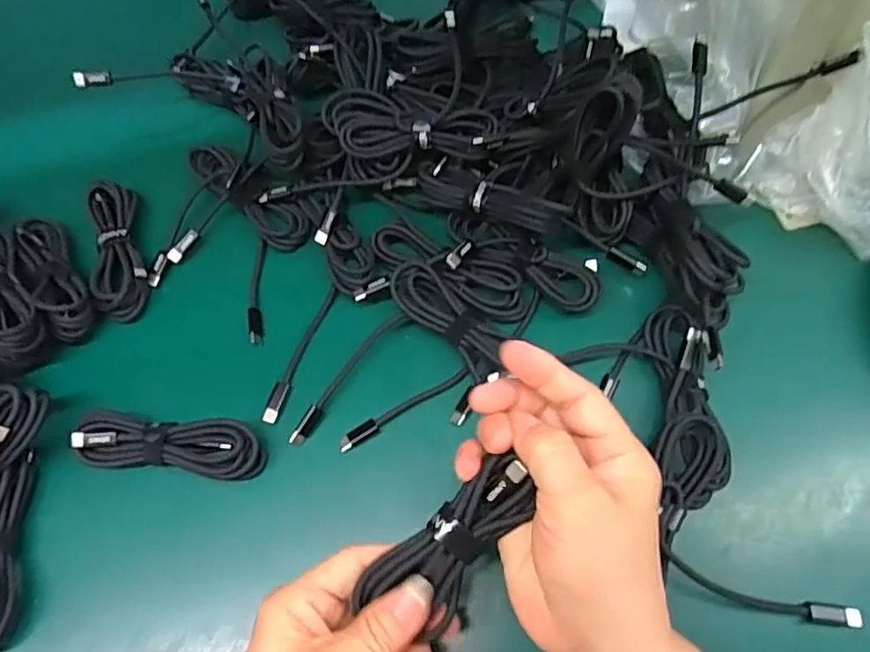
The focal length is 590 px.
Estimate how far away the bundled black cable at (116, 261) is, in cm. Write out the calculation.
Endpoints: (106, 181), (124, 323)
True size: about 10.3 cm
Apparent size = sqrt((124 - 106)^2 + (323 - 181)^2) = 143 px
Depth = focal length * true size / apparent size = 590 * 10.3 / 143 = 42.5 cm
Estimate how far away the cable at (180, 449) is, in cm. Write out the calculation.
Endpoints: (70, 434), (267, 455)
True size: about 11.9 cm
Apparent size = sqrt((267 - 70)^2 + (455 - 434)^2) = 198 px
Depth = focal length * true size / apparent size = 590 * 11.9 / 198 = 35.5 cm
